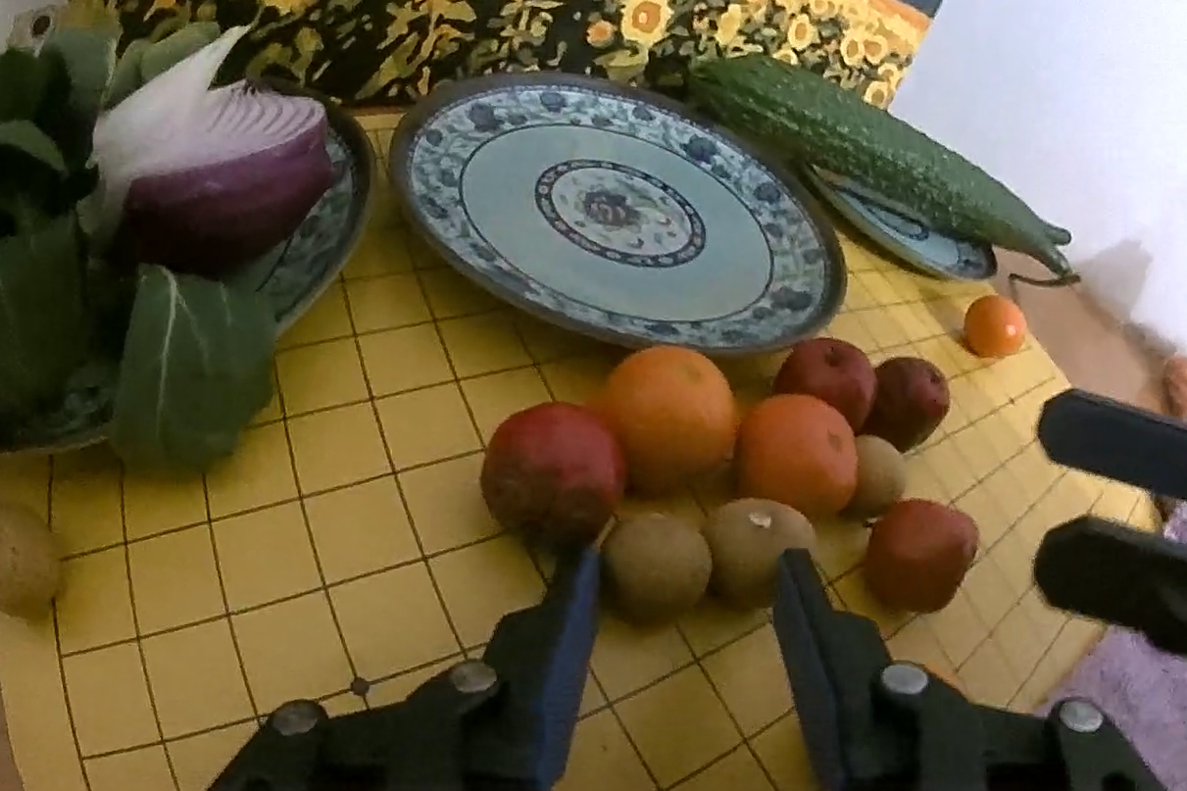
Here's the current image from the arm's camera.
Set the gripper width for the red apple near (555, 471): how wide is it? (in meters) 0.030 meters
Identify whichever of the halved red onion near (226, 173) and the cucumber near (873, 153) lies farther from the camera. the cucumber
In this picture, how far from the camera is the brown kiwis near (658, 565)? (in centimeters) 12.0 centimeters
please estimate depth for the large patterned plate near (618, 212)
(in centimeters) 21.6 centimeters
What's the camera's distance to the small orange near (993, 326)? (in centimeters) 25.5 centimeters
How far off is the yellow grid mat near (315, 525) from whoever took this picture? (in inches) 4.4 inches
